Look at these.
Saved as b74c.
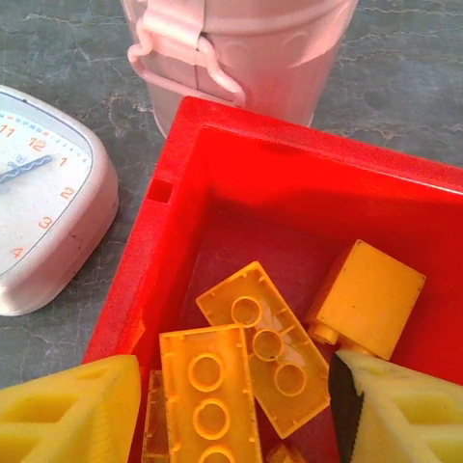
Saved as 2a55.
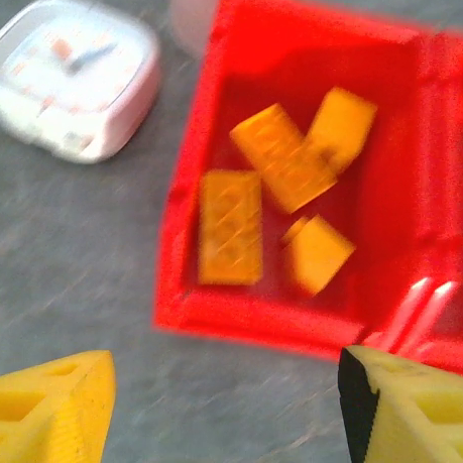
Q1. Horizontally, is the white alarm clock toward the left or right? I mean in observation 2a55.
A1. Left.

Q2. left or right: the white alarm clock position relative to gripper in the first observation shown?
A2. Left.

